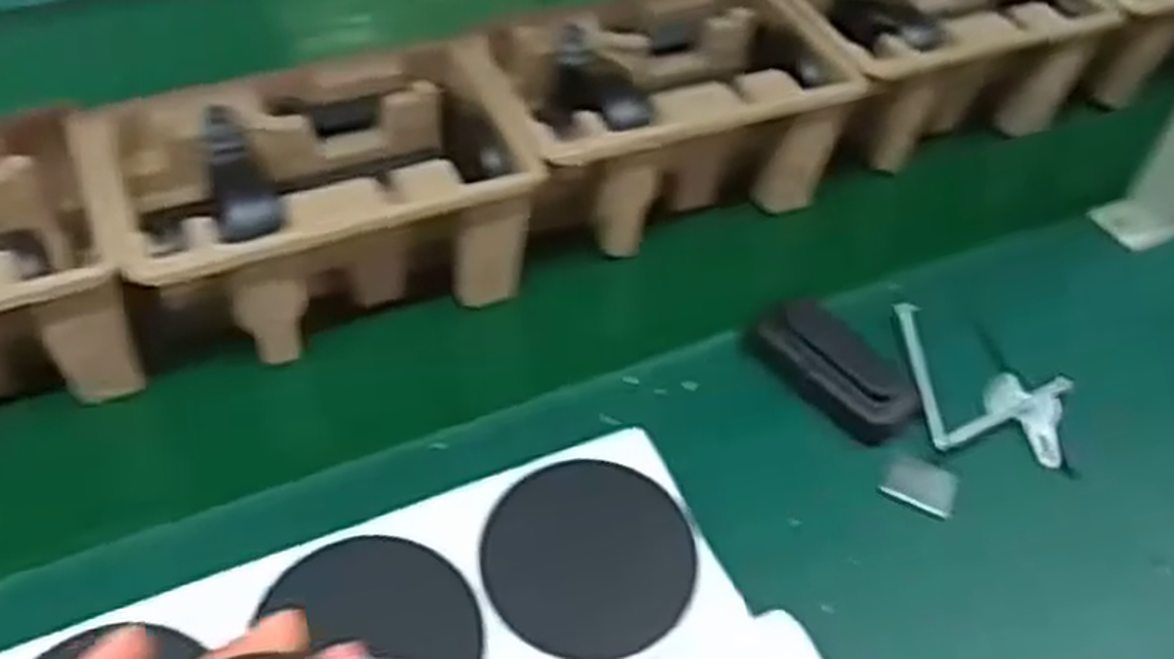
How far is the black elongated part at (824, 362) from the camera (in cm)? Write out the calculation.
Edge pixels: (764, 311), (905, 425)
Actual size ≈ 10.6 cm
Size in the image = √((905 − 764)² + (425 − 311)²) = 181 px
Focal length ≈ 1070 px
Depth = focal length × actual size ÷ size in the image = 1070 × 10.6 ÷ 181 = 62.7 cm
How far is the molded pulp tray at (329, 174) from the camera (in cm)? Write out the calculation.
Edge pixels: (116, 261), (536, 151)
Actual size ≈ 25.9 cm
Size in the image = √((536 − 116)² + (261 − 151)²) = 434 px
Depth = focal length × actual size ÷ size in the image = 1070 × 25.9 ÷ 434 = 63.9 cm
